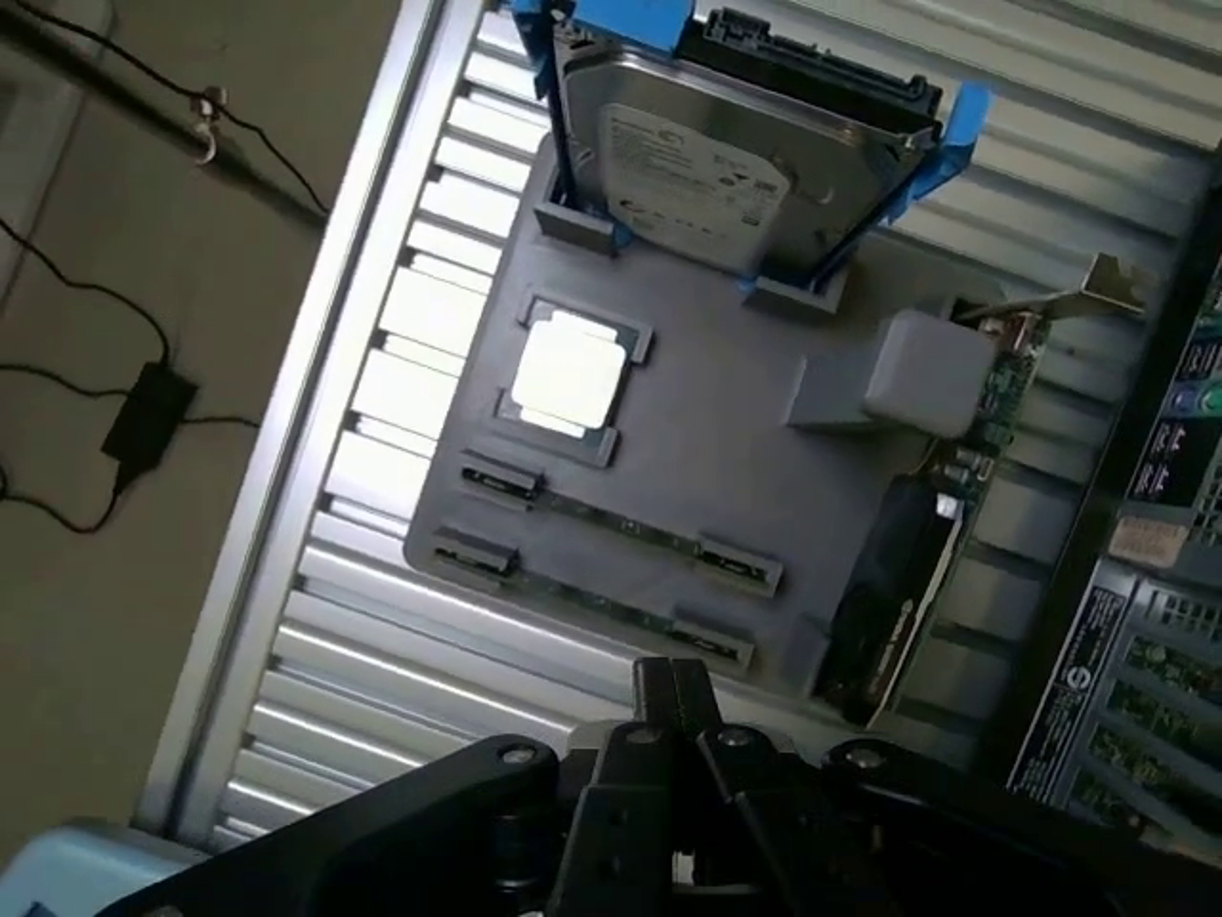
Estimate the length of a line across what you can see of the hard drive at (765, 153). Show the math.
Physical span ≈ 10.0 cm
Endpoints: (558, 80), (898, 200)
Apparent span = √((898 - 558)² + (200 - 80)²) = 361 px
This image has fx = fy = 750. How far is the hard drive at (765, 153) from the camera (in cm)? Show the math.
Depth = focal length · physical span / apparent span = 750 · 10.0 / 361 = 20.8 cm
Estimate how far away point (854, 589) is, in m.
0.297
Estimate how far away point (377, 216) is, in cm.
34.6
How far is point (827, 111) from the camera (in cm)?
18.1
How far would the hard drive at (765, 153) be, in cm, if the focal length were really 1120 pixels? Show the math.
Depth = focal length · physical span / apparent span = 1120 · 10.0 / 361 = 31.0 cm
